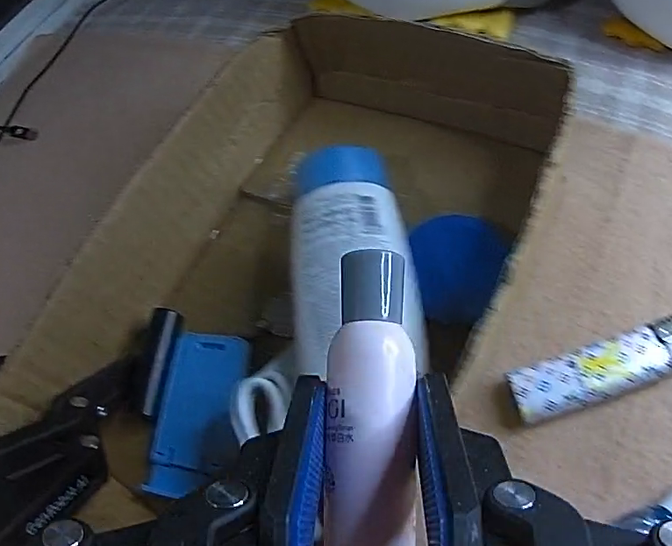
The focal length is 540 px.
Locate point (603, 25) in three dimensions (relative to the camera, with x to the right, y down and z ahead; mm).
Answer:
(173, -162, 299)

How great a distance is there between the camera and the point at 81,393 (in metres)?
0.210

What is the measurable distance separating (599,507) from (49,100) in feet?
1.634

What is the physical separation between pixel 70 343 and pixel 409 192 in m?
0.178

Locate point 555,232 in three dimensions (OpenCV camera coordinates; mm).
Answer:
(103, -19, 240)

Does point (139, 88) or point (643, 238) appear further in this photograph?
point (139, 88)

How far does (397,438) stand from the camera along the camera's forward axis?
11.0cm

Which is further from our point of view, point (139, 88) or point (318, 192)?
point (139, 88)

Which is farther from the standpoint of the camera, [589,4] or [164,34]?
[164,34]

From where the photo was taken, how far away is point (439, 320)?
0.714ft

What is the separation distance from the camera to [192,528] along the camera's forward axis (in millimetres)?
71

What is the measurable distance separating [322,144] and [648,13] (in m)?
0.212

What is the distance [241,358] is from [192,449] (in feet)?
0.152

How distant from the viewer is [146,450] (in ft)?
0.766

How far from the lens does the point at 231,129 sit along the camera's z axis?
27.7cm

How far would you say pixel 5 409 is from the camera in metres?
0.203

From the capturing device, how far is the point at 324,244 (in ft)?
0.697
